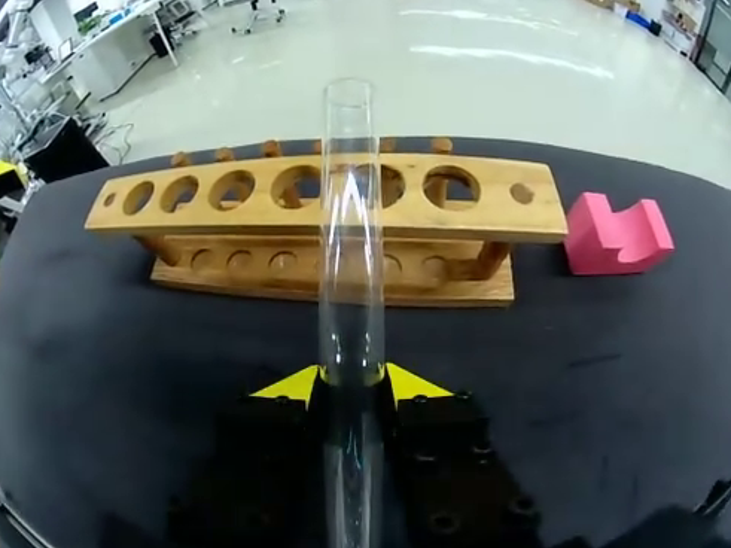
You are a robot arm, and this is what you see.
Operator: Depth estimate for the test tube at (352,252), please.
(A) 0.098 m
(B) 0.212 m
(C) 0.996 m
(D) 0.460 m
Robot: (A) 0.098 m
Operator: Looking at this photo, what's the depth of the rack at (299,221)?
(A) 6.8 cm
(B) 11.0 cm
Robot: (B) 11.0 cm
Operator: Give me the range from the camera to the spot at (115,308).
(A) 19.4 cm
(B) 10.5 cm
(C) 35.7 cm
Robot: (A) 19.4 cm
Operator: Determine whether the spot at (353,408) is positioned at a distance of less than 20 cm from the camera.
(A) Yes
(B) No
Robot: (A) Yes
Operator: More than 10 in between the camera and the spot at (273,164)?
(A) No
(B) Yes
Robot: (A) No
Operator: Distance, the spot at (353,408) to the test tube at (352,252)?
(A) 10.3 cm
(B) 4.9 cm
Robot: (B) 4.9 cm
